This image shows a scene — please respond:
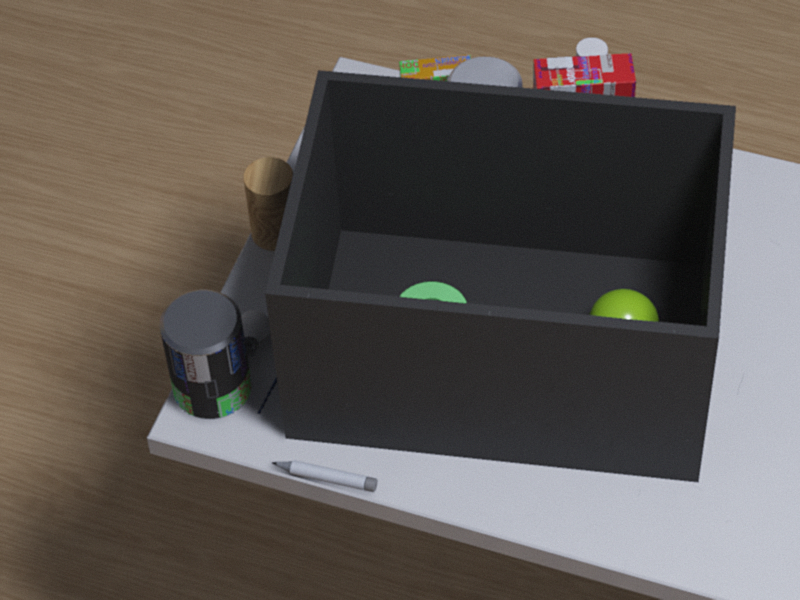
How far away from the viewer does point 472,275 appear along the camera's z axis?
6.756 ft

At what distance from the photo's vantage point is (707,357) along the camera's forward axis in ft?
5.77

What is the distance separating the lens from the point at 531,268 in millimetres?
2062

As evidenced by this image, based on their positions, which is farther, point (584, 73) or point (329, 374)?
point (584, 73)

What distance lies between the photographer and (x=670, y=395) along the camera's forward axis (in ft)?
5.94

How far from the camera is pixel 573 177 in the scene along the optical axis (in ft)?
6.51

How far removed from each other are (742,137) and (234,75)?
0.76 metres

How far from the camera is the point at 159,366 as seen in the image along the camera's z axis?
2840 millimetres

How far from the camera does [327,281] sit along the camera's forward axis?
80.44 inches

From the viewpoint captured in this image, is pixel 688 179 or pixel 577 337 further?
pixel 688 179

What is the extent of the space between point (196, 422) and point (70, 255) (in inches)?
41.12

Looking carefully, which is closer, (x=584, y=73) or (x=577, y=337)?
(x=577, y=337)

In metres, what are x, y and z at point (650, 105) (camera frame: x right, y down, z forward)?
(0.224, -0.174, 1.894)

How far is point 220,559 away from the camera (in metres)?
2.65

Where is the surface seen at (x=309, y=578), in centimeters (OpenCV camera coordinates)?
(-11.3, 34.7, 263.4)

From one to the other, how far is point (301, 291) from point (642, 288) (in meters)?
0.41

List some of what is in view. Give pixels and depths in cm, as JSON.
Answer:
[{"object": "can", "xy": [206, 354], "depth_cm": 188.5}, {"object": "cylinder", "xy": [267, 198], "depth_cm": 202.6}]

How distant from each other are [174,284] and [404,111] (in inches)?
40.90
